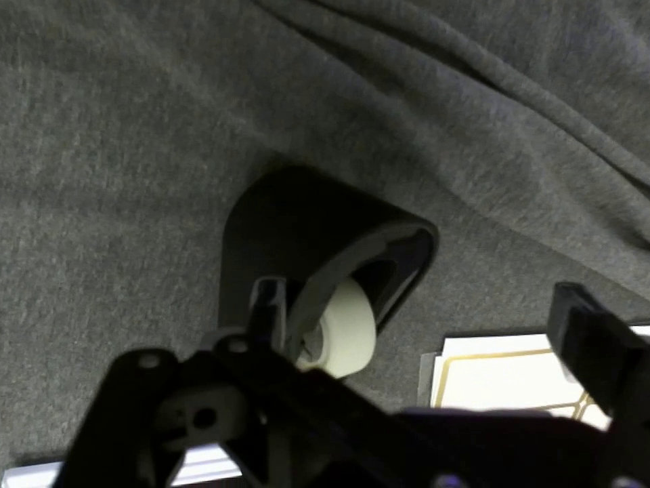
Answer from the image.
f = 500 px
- The surface at <61, 266> or the tape dispenser at <296, 230>: which one is nearer the camera?
- Closer: the tape dispenser at <296, 230>
- The surface at <436, 88> or the surface at <414, 200>: which one is nearer the camera?
- Closer: the surface at <436, 88>
- How far apart, point to point, are the surface at <208, 63> and the tape dispenser at <296, 230> (cm)? No need to be exact.
- It's about 8 cm.
- the depth at the surface at <95, 219> (cm)? No need to be exact.
- Roughly 22 cm from the viewpoint.
- What's the depth of the surface at <208, 63> in this frame (cm)? No need to be exact.
- 20 cm.
- Given 10 cm, is the surface at <282, 237> nearer the camera than that?
- no
- distance camera the surface at <227, 123>
Give it in cm. No need to be exact.
- I'd estimate 21 cm.
